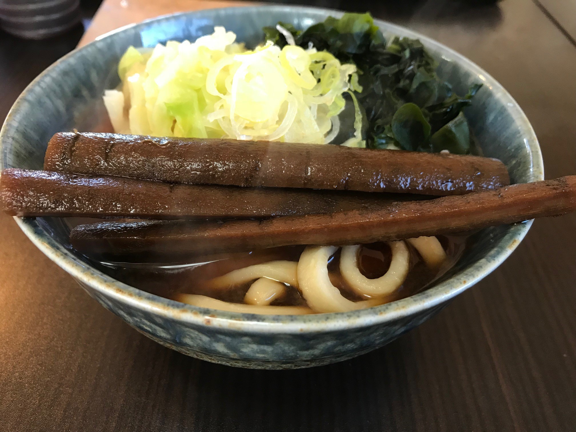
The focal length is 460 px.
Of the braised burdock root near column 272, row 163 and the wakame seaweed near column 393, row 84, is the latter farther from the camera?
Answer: Yes
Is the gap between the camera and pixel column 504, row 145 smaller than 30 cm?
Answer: Yes
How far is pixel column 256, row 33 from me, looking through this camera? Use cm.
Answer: 22.6 cm
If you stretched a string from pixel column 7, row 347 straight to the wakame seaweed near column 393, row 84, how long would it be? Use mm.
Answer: 177 mm
